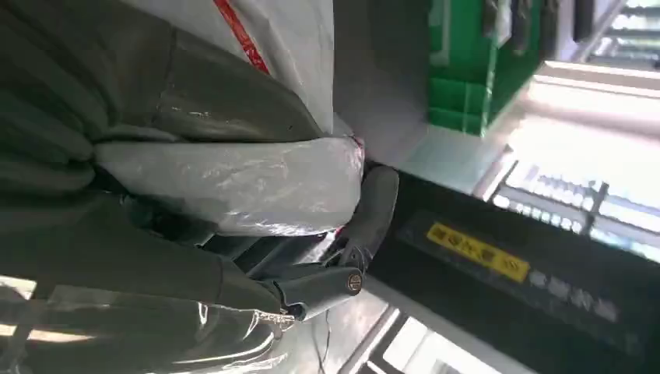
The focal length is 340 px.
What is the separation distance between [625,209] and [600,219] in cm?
16.6

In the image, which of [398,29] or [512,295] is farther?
[398,29]

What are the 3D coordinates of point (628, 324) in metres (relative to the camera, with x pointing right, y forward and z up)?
(0.214, 0.239, -0.097)

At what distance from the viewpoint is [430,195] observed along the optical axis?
0.379 metres

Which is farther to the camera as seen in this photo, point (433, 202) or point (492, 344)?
point (433, 202)

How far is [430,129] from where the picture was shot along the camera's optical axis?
560 mm

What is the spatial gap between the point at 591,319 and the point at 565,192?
2.618 m

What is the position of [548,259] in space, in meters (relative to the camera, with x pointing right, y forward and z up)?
(0.191, 0.292, -0.061)

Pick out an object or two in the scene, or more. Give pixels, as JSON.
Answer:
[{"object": "crumpled film", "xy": [234, 183]}]

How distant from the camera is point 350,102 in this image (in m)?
0.354

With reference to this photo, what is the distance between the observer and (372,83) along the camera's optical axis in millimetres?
376

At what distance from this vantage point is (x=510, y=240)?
315mm

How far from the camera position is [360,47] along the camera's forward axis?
13.37 inches

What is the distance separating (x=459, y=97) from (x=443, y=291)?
0.960ft

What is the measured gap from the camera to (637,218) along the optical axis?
2161 mm

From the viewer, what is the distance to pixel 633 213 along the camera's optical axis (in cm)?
218.0

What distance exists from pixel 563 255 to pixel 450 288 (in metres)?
0.106
